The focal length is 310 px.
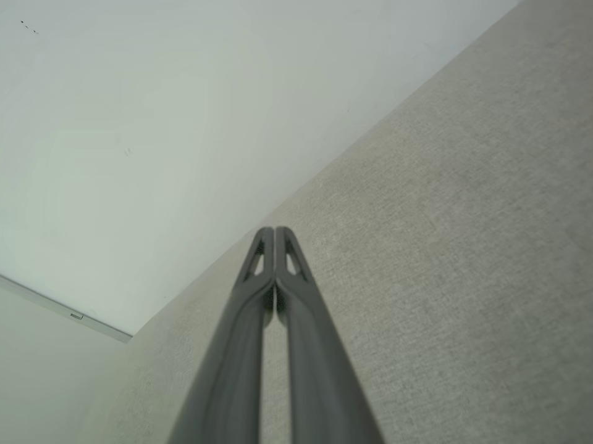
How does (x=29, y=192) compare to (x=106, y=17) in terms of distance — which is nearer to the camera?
(x=106, y=17)

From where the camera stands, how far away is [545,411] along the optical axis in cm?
13.1

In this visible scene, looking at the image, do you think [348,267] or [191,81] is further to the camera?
[191,81]

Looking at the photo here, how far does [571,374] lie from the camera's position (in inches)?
5.17

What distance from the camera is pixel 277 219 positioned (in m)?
0.44

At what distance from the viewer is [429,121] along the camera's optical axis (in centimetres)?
31.0

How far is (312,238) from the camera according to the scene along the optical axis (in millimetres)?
334

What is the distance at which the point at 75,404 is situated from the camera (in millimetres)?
796

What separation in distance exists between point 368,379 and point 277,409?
3.23 inches

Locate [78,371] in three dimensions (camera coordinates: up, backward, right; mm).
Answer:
(-455, -848, -657)

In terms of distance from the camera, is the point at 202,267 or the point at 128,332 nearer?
the point at 202,267

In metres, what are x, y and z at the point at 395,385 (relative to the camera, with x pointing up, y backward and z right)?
(-0.094, -0.178, 0.056)

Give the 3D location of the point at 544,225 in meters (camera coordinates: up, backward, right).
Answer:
(-0.002, -0.173, 0.136)

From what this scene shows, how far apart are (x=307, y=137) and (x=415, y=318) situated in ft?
1.58

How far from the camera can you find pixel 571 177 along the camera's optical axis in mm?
178

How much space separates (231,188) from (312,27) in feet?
1.14

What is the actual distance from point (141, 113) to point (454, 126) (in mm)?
546

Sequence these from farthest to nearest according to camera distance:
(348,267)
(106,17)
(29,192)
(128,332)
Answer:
(128,332) → (29,192) → (106,17) → (348,267)

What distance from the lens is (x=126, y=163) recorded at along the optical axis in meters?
0.62

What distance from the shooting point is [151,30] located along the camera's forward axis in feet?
1.61

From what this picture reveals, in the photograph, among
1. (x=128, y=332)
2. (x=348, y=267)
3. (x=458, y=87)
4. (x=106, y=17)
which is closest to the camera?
(x=348, y=267)

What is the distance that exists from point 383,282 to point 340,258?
0.190ft

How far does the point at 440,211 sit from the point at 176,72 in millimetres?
515
